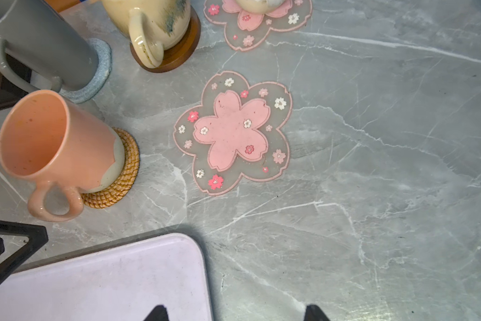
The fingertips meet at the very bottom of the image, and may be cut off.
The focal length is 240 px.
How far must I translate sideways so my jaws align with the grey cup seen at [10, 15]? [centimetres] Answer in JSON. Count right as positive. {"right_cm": -25.2}
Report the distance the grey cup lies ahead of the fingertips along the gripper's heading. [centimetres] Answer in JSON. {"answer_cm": 24.5}
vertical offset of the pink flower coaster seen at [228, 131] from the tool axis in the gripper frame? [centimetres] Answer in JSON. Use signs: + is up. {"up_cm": 0.9}
